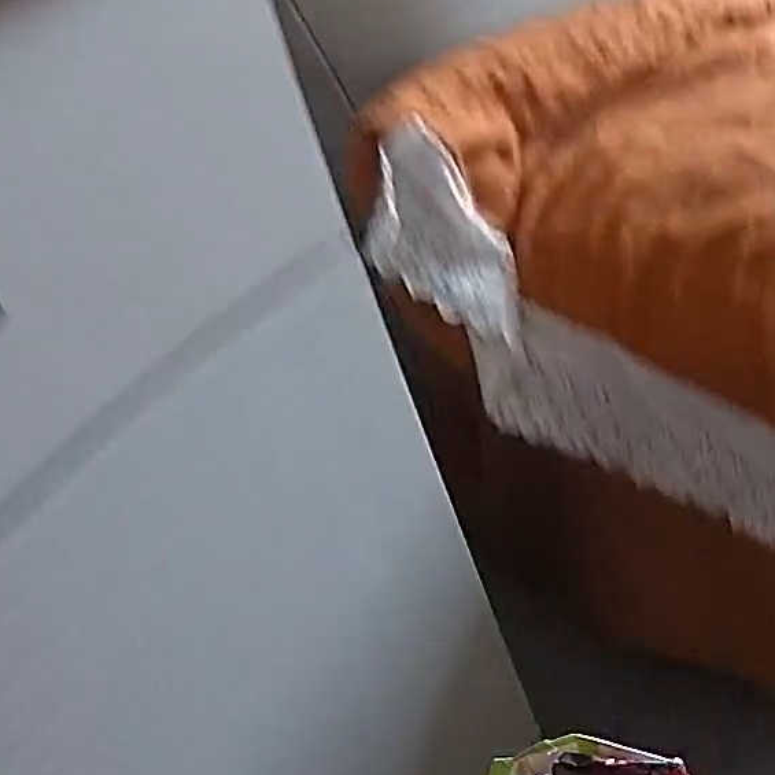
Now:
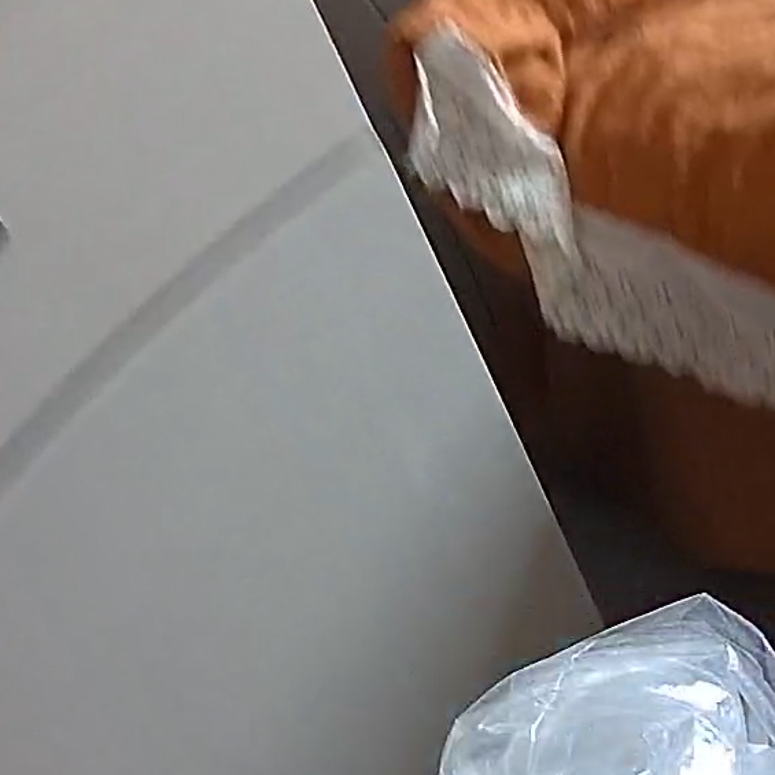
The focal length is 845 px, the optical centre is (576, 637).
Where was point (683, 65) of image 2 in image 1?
[634, 168]
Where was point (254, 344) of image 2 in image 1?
[224, 435]
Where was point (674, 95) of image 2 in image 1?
[624, 199]
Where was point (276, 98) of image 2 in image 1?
[262, 196]
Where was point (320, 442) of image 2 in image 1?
[279, 531]
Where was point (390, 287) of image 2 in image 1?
[352, 384]
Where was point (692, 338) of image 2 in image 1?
[627, 436]
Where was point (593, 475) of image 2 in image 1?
[520, 559]
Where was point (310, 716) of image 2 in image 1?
out of view
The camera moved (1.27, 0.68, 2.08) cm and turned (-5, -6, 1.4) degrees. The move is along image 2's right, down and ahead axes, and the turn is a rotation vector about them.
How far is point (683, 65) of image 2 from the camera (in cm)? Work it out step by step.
Same point in image 1: (634, 168)
Lens distortion: too large to triangulate
Depth ≈ 42.0 cm
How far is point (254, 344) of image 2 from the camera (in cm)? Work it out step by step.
Same point in image 1: (224, 435)
Lens distortion: too large to triangulate
Depth ≈ 27.8 cm
